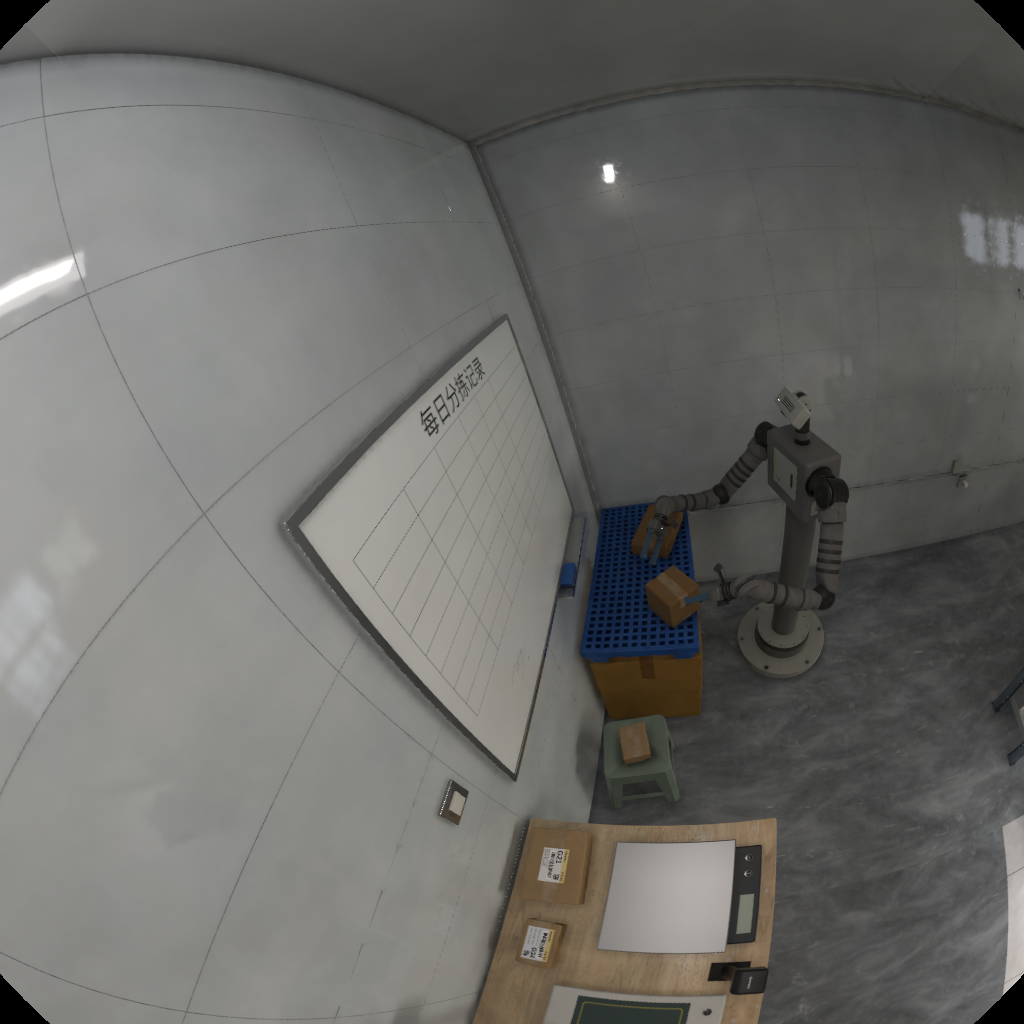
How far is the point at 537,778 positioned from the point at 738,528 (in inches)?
73.48

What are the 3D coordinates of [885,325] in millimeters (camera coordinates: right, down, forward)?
(1836, -917, 1306)

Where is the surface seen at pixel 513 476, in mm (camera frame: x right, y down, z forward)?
(5, -107, 1251)

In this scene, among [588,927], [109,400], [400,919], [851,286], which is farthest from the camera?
[851,286]

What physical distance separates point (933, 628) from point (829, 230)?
2.257 m

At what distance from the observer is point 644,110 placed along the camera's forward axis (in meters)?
1.086

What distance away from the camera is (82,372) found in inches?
9.41

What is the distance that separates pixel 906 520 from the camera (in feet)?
6.102

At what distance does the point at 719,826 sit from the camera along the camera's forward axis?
80.1 cm

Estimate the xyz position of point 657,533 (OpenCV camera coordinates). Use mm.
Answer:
(625, 92, 1710)

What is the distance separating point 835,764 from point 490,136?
10.789 ft

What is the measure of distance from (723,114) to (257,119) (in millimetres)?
1751

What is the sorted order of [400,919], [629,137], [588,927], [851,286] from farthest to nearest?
[851,286] > [629,137] > [588,927] > [400,919]

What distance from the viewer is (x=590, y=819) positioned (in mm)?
1619

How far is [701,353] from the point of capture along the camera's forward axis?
172.3 centimetres

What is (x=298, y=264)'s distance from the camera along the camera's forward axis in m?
0.532

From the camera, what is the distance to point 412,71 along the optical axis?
1.995 ft

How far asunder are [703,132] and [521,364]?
1344 millimetres

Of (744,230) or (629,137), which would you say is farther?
(744,230)

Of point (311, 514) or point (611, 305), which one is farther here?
point (611, 305)

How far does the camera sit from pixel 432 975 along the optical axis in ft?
1.561

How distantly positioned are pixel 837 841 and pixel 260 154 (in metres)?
2.846

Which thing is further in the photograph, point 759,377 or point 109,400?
point 759,377
